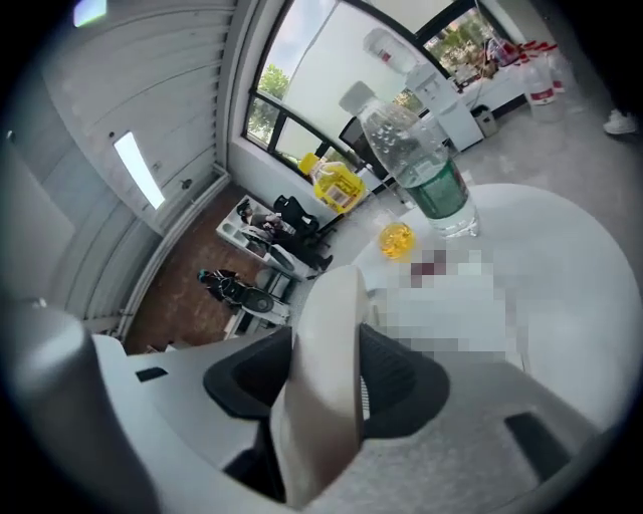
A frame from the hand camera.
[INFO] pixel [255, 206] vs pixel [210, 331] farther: Pixel [255, 206].
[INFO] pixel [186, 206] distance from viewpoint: 254 cm.
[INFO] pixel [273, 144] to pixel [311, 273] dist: 252 cm.
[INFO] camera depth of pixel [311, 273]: 265 cm.
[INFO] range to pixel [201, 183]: 263 cm.
